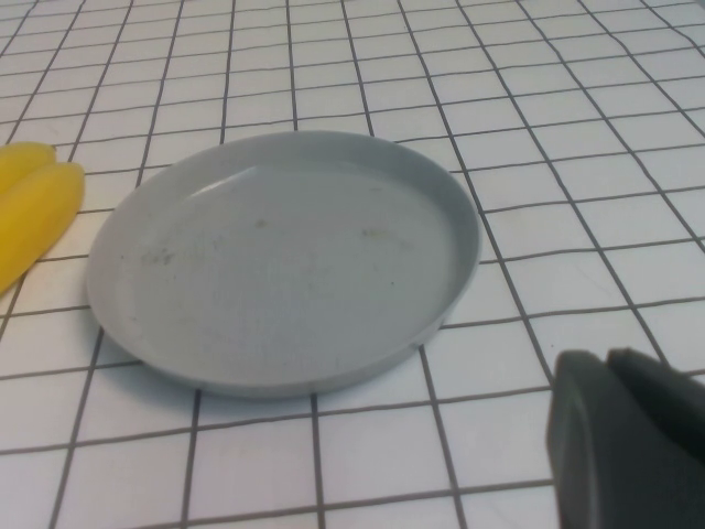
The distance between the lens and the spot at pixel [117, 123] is 466 mm.
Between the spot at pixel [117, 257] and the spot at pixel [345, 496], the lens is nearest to the spot at pixel [345, 496].
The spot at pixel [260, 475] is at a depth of 252 mm.
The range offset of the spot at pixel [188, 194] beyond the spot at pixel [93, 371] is 85 mm.
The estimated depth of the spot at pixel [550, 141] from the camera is 413 mm.
